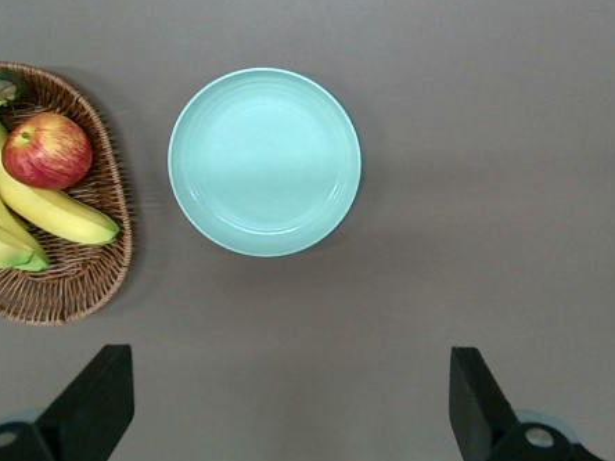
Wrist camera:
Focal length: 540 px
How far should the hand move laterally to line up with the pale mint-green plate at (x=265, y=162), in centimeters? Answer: 5.6 to the left
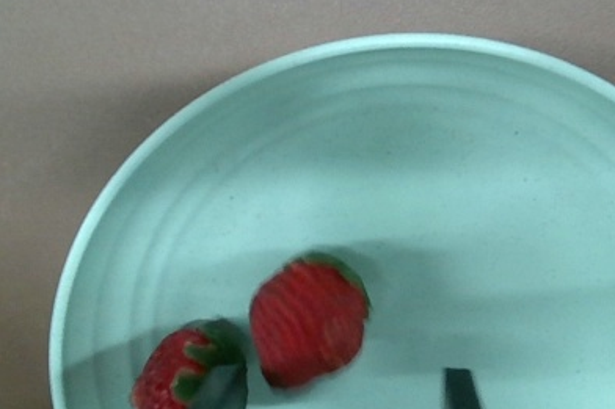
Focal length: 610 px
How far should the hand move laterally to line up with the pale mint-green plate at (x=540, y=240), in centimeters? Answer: 5.8 to the right
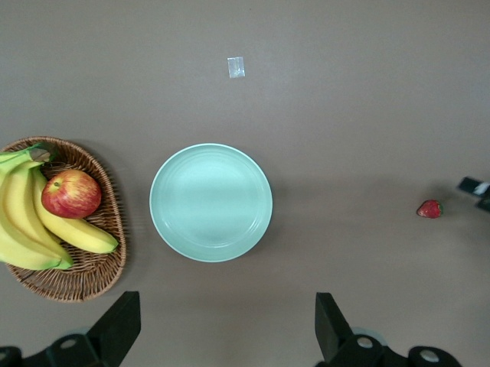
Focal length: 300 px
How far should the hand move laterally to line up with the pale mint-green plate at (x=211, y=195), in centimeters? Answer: 5.0 to the left
